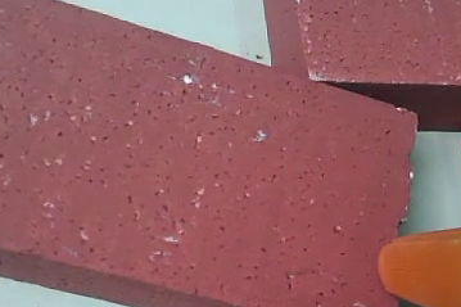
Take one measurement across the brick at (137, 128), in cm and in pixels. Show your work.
Real size ~ 12.3 cm
Edges: (98, 297), (160, 33)
Size in the image = sqrt((160 - 98)**2 + (297 - 33)**2) = 271 px
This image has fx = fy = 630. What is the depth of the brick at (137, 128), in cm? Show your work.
Depth = focal length * real size / size in the image = 630 * 12.3 / 271 = 28.6 cm
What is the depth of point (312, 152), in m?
0.290
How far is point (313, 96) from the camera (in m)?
0.300
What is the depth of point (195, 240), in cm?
26.4
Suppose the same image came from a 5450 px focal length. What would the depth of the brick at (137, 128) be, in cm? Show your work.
Depth = focal length * real size / size in the image = 5450 * 12.3 / 271 = 247.4 cm
